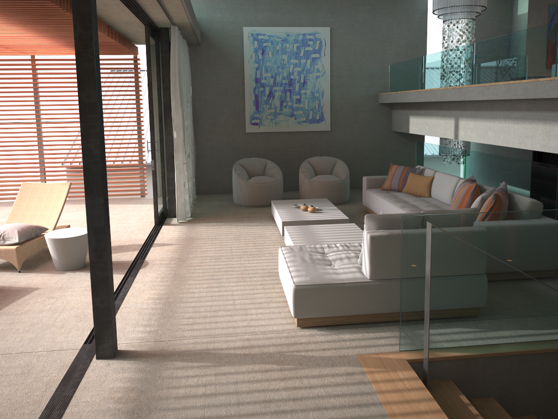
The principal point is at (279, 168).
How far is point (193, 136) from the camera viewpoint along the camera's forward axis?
9424mm

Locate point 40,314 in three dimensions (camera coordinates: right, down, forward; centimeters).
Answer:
(-207, 126, 417)

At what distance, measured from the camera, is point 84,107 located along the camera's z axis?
3145 mm

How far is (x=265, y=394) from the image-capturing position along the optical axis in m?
2.93

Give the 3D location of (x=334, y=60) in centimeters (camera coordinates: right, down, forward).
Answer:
(111, -218, 969)

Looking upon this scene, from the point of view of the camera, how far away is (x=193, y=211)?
26.7ft

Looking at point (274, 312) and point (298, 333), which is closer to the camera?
point (298, 333)

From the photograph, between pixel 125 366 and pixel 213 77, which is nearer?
pixel 125 366

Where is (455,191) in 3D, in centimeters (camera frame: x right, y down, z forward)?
(231, 29, 630)

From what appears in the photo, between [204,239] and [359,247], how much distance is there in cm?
254

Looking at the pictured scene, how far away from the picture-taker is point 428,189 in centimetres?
699

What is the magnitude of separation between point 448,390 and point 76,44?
3.34 m

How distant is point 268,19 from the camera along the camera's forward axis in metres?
9.45

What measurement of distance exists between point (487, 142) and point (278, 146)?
4408 millimetres

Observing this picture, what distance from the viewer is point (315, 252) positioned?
4.42 meters

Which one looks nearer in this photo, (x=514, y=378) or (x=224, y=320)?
(x=514, y=378)

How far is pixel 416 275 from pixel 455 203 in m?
2.39

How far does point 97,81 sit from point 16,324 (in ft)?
7.40

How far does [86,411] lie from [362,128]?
8.00 m

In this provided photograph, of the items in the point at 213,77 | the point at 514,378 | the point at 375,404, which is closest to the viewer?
the point at 375,404

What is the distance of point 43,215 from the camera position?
6.00 meters

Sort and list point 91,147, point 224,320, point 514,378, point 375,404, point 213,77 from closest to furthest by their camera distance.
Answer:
point 375,404 < point 91,147 < point 514,378 < point 224,320 < point 213,77

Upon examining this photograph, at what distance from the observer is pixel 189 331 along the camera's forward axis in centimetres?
376
